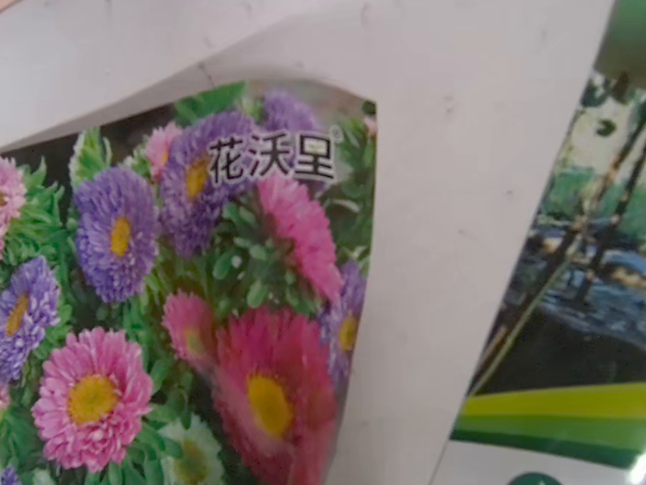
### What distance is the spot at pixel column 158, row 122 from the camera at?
11.5 cm

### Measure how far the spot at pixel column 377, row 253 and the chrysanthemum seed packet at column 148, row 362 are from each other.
5.9 cm

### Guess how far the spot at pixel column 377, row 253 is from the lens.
12.3 cm

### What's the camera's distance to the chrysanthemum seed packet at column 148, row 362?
10.7 cm

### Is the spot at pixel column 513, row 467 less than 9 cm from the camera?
No

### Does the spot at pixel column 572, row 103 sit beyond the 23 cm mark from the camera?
No

